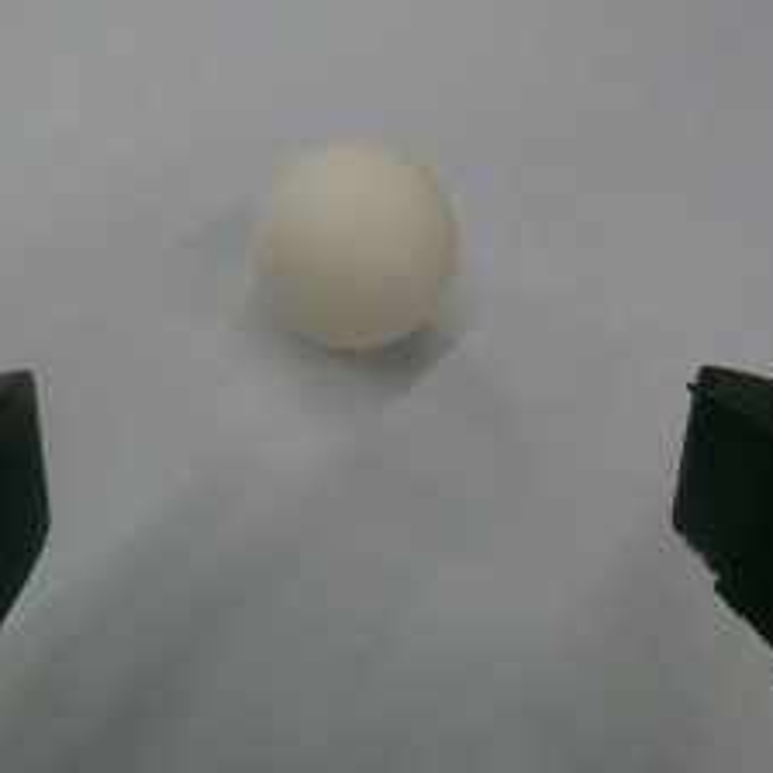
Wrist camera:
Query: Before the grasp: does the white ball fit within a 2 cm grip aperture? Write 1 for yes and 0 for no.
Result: 0
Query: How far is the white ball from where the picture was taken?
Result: About 13.2 cm
